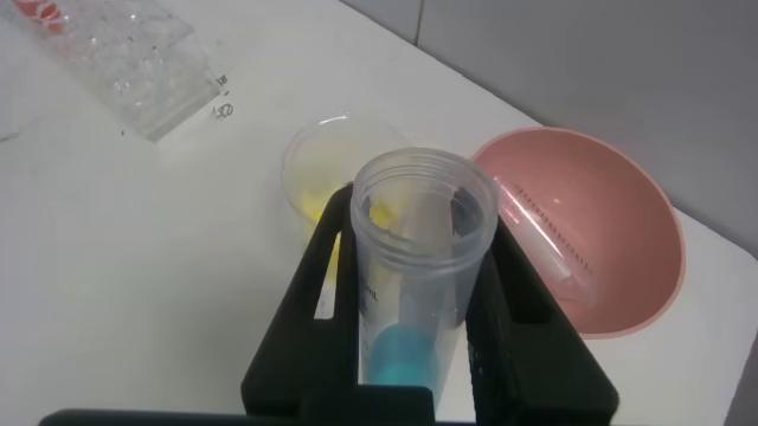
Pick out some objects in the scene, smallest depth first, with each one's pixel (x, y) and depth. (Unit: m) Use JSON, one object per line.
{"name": "pink bowl", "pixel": [612, 213], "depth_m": 0.290}
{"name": "clear plastic packaging", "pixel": [143, 62], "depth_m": 0.367}

